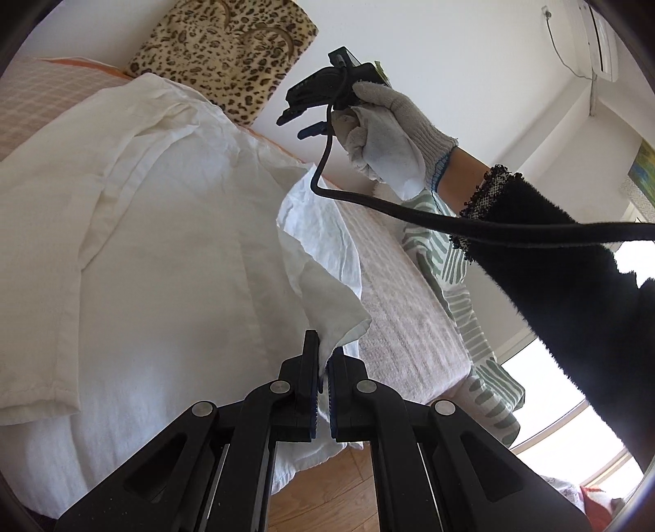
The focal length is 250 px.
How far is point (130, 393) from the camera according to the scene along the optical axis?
0.073 meters

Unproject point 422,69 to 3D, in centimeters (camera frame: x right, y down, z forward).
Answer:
(33.7, -69.3, 60.3)

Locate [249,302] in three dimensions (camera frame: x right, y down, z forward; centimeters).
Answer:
(-5.0, 2.0, 16.4)

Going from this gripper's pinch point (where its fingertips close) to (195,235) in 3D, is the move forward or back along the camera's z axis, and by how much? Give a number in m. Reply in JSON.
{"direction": "forward", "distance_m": 0.034}

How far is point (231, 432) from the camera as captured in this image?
0.061m

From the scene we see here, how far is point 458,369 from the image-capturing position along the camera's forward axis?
41.4 cm

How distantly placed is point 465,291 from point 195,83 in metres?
1.231

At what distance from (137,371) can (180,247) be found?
9.0 cm

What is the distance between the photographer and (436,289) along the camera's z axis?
2.243ft

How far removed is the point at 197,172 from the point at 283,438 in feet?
0.766

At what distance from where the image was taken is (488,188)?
182mm

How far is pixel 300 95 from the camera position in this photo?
0.274 meters

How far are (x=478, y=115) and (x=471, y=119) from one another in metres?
0.049

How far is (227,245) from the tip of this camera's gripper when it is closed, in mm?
106

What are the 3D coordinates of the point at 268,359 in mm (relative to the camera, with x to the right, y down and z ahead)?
(-34, 53, 144)

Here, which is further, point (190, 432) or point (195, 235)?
point (195, 235)

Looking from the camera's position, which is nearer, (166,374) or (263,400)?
(263,400)

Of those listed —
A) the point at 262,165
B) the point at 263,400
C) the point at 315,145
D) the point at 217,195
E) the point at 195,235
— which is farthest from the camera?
the point at 315,145

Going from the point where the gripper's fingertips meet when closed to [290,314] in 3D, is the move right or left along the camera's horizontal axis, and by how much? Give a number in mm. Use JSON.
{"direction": "left", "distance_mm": 24}

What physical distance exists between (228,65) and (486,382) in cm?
129.5

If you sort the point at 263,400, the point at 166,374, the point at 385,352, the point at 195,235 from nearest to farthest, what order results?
the point at 263,400, the point at 166,374, the point at 195,235, the point at 385,352

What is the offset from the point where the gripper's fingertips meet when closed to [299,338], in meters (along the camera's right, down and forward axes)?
(-0.016, 0.011, 0.037)

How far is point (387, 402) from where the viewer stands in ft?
0.226

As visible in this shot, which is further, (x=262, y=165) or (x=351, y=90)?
(x=262, y=165)

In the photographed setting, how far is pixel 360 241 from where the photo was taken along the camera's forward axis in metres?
0.475

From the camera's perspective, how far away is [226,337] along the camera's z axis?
13.4cm

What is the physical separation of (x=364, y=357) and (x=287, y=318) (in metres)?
0.098
